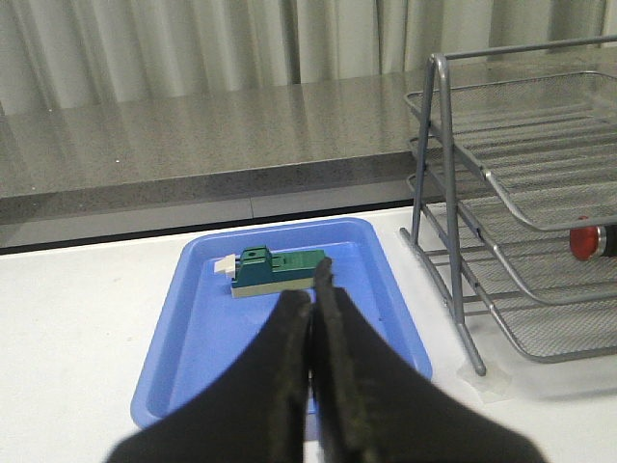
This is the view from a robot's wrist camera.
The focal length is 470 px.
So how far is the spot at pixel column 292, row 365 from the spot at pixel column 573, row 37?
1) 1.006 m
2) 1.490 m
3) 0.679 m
2) 1.490 m
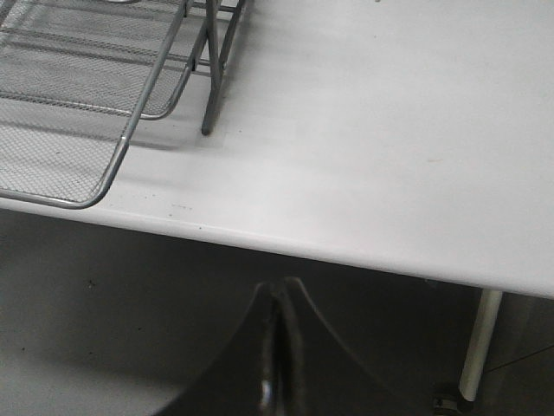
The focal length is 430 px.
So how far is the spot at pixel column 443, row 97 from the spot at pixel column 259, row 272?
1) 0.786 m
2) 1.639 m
1) 0.786 m
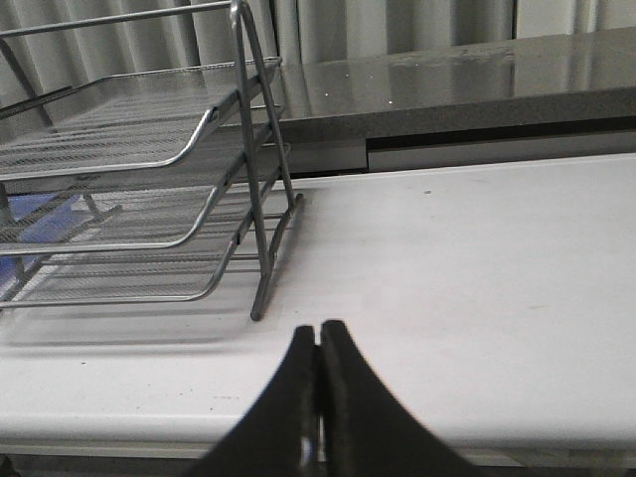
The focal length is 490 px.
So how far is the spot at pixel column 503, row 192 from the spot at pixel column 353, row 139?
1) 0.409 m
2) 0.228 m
2) 0.228 m
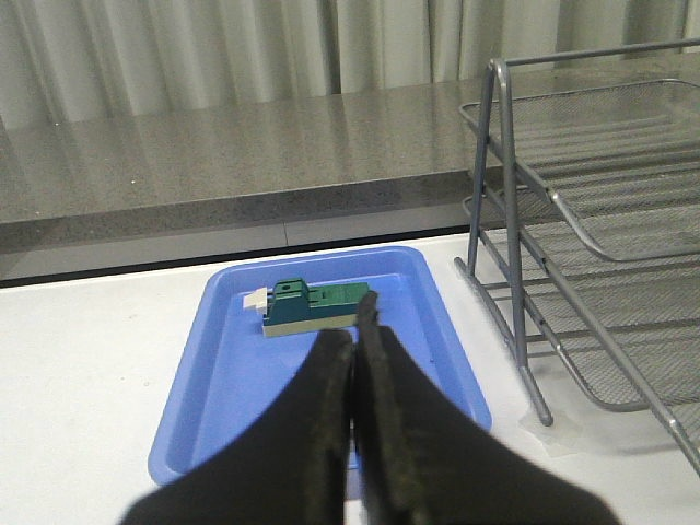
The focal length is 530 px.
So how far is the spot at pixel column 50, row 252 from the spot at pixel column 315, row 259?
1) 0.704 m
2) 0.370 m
2) 0.370 m
